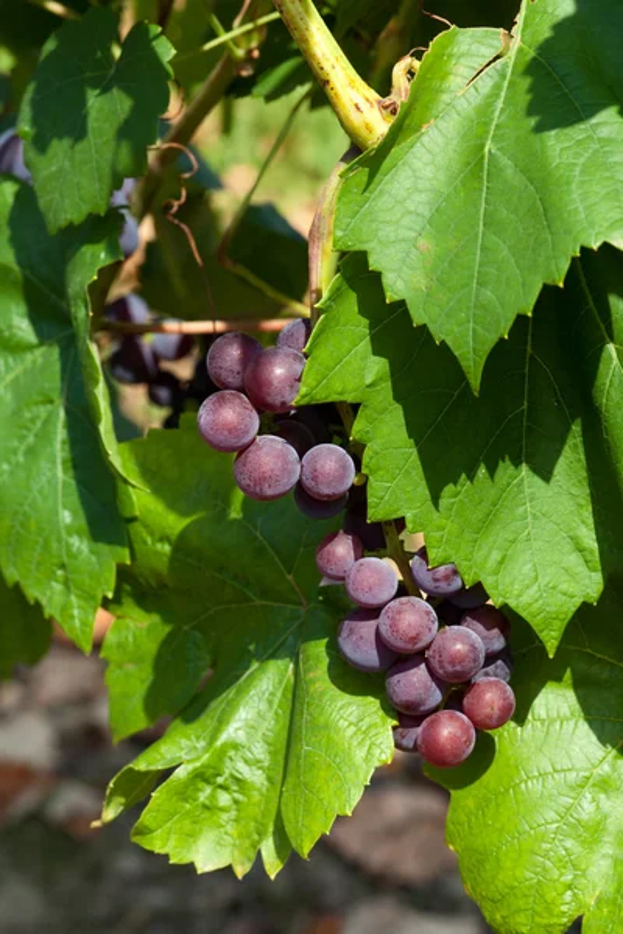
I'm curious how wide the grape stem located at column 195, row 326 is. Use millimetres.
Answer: 3 millimetres
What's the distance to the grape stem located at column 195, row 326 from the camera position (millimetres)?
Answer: 510 millimetres
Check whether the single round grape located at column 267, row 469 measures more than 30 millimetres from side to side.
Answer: no
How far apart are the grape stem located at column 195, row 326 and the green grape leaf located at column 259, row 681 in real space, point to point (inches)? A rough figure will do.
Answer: 4 inches
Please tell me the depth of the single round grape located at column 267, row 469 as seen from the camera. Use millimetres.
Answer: 417 millimetres
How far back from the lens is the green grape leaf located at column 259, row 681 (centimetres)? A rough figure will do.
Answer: 48 centimetres
